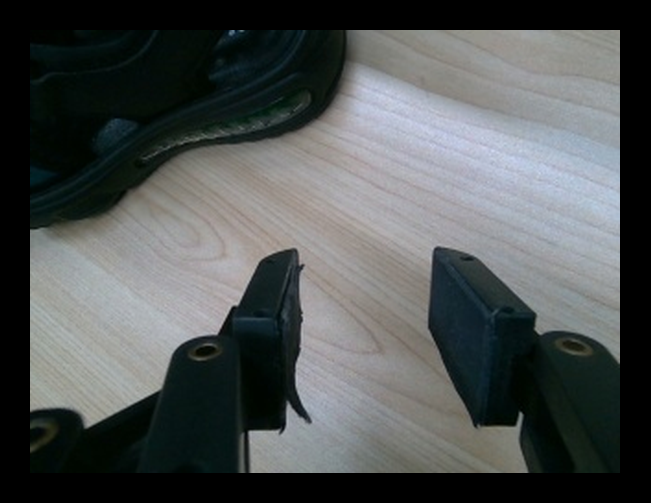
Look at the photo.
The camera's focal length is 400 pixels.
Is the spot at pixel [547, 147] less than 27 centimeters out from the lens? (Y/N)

Y

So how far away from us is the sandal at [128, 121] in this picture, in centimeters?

16.1

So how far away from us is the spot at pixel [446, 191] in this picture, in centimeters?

15.4

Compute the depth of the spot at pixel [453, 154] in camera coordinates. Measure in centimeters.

15.5

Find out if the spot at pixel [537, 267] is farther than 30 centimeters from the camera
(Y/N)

N

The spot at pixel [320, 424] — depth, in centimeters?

15.0

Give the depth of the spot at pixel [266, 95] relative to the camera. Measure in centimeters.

15.1

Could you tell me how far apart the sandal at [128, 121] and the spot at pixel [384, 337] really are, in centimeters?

13.2

